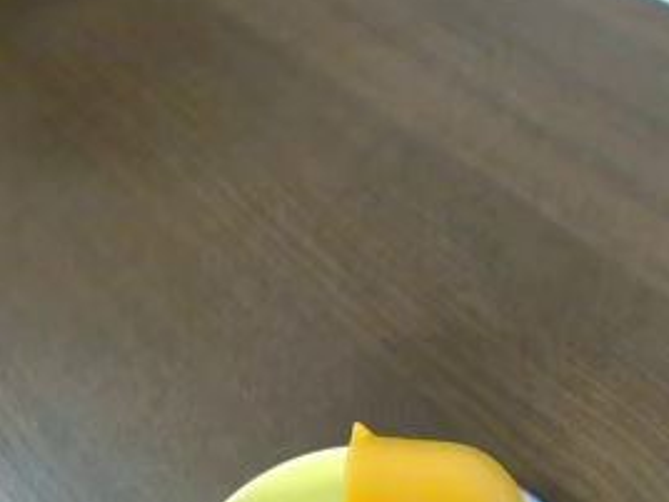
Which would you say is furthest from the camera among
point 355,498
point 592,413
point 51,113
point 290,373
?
point 51,113

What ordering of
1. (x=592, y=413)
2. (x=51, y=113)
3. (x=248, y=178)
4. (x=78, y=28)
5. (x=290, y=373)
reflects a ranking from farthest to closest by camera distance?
(x=78, y=28) → (x=51, y=113) → (x=248, y=178) → (x=290, y=373) → (x=592, y=413)

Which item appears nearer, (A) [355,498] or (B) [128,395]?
(A) [355,498]

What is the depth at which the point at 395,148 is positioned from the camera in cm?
42.9

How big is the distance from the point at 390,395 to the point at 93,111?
10.90 inches

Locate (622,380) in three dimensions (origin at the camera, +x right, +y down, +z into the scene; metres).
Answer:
(0.118, 0.053, 0.326)

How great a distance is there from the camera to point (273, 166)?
443 mm

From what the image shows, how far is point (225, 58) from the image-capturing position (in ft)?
1.656

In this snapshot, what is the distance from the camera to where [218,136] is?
46.7 cm

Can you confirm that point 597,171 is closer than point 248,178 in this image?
Yes

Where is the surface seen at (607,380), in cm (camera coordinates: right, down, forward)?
(11.2, 5.4, 32.8)

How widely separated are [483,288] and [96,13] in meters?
0.349

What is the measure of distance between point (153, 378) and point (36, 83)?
0.251 metres

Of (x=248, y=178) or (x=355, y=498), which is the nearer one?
(x=355, y=498)

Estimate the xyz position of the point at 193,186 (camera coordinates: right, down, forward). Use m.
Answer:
(-0.077, -0.035, 0.449)

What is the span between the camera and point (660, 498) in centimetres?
29.6

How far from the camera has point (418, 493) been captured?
123 millimetres

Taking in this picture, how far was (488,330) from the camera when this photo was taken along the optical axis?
1.164ft

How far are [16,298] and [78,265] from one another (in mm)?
37

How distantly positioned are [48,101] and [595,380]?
37.7cm

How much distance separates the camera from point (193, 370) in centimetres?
37.9

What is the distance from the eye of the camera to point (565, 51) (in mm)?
440

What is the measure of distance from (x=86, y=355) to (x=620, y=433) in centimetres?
25.1
